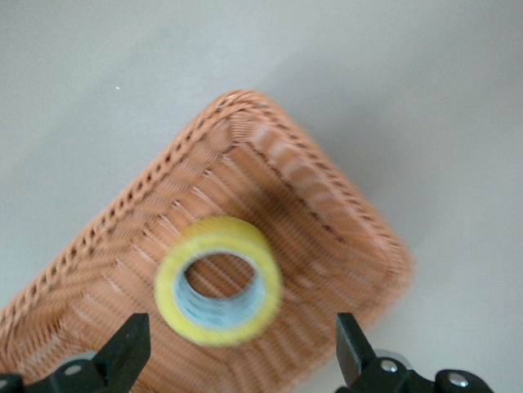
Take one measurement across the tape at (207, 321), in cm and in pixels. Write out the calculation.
True size ≈ 11.1 cm
Edge pixels: (170, 250), (273, 316)
Size in the image = √((273 − 170)² + (316 − 250)²) = 122 px
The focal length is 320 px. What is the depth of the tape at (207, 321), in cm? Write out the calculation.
Depth = focal length × true size ÷ size in the image = 320 × 11.1 ÷ 122 = 29.1 cm
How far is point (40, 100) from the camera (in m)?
0.279
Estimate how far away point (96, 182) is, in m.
0.301
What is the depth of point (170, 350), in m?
0.345
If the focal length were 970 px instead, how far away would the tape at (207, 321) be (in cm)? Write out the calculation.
Depth = focal length × true size ÷ size in the image = 970 × 11.1 ÷ 122 = 88.3 cm
